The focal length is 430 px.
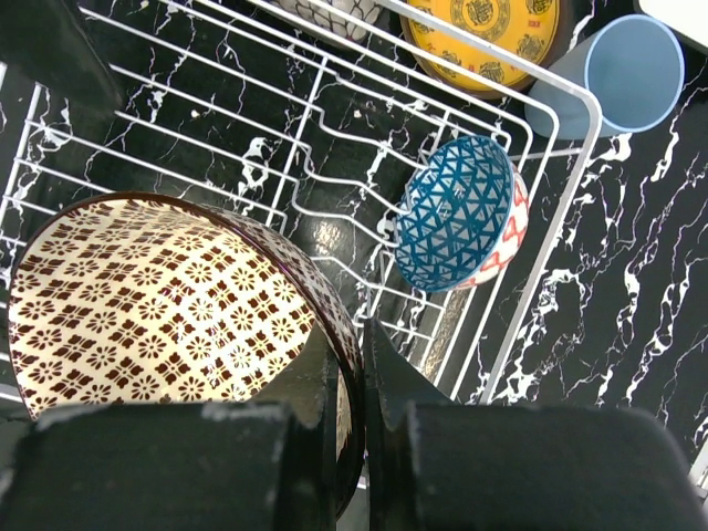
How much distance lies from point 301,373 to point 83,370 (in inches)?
4.10

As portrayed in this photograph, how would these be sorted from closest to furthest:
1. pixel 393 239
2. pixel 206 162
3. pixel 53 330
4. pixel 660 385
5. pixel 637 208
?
pixel 53 330
pixel 206 162
pixel 393 239
pixel 637 208
pixel 660 385

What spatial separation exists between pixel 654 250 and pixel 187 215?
47.7 cm

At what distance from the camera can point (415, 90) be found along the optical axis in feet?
1.25

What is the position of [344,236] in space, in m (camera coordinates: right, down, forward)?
(-0.012, -0.031, 0.391)

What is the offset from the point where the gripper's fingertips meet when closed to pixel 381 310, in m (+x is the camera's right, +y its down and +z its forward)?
(0.023, 0.018, 0.255)

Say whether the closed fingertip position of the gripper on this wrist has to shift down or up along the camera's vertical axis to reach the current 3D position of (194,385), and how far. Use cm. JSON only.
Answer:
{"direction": "down", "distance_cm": 2.6}

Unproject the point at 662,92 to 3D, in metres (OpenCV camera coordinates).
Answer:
(0.225, -0.132, 0.318)

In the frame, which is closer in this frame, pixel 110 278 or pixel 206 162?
pixel 110 278

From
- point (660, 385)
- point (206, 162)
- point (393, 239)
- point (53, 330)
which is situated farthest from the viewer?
point (660, 385)

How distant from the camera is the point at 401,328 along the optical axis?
38.4 centimetres

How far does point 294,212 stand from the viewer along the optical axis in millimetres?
381

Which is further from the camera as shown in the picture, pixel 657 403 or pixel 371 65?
pixel 657 403

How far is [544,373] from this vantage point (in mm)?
441

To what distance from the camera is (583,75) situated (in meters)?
0.30

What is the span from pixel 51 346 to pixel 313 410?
0.12m

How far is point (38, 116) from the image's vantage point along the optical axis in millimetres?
341

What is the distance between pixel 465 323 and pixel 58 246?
35.7 centimetres

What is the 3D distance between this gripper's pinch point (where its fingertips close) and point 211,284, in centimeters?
5.5

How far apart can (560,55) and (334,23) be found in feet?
0.69

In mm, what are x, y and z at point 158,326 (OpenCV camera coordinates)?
(-76, 22, 164)

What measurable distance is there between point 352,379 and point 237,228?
4.7cm

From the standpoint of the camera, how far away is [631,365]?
45.5cm

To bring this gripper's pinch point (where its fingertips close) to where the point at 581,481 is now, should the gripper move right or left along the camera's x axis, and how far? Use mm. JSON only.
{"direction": "right", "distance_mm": 17}

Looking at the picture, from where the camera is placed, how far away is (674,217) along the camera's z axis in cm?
43.9

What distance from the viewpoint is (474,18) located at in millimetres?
378
